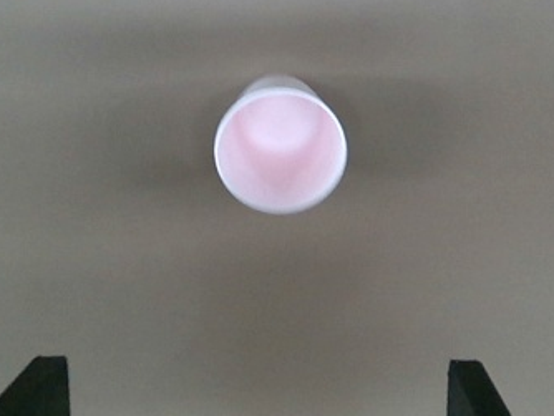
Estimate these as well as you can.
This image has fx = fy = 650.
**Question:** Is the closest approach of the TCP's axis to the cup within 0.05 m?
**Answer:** yes

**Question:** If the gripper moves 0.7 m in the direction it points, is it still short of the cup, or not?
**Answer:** no

